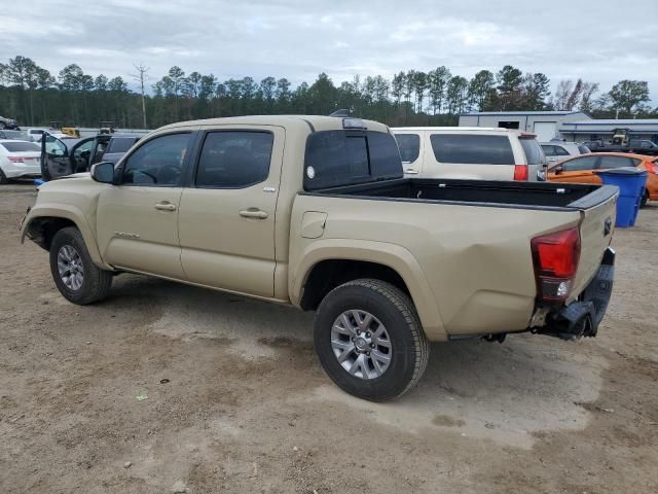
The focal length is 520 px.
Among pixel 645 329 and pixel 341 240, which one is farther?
pixel 645 329

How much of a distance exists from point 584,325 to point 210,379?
2585mm

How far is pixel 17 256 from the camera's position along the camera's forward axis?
7.68 meters

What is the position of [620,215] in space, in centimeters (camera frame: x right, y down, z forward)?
(587, -63, 1052)

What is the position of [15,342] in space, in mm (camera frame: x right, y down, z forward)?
(-2709, 823, 4516)

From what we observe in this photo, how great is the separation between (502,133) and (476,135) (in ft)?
1.31

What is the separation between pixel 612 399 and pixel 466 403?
103 centimetres

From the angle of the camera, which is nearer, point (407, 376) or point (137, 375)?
point (407, 376)

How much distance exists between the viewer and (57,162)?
12.0 meters

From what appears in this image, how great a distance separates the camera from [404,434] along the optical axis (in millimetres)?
3174

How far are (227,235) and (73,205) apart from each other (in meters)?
2.01

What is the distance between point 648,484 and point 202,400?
8.78 ft

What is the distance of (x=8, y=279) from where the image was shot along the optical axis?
6.45 meters

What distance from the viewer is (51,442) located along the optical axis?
308 cm

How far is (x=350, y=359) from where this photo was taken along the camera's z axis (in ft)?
11.9

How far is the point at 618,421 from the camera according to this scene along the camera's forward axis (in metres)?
3.35

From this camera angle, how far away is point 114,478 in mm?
2770

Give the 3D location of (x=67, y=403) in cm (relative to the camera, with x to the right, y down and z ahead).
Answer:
(-176, 105, 351)

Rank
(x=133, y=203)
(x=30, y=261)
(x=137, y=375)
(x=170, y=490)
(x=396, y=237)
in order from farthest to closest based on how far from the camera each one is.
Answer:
(x=30, y=261) → (x=133, y=203) → (x=137, y=375) → (x=396, y=237) → (x=170, y=490)

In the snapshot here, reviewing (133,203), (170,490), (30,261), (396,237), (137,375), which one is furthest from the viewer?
(30,261)

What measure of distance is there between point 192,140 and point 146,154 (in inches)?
24.4

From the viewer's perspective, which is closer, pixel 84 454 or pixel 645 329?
pixel 84 454

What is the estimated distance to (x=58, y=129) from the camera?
46.5 m
